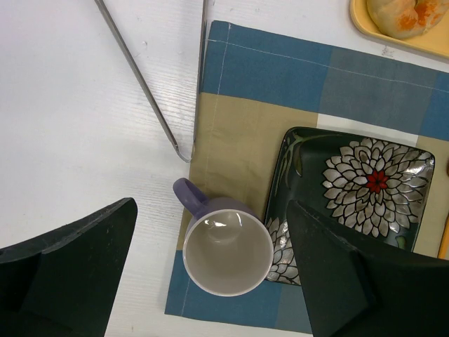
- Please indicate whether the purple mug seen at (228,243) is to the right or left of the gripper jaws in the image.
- Right
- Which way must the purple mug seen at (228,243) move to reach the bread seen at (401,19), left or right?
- Right
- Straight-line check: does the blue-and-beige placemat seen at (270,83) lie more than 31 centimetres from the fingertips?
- No
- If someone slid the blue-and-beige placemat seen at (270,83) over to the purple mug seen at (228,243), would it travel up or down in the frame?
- Down
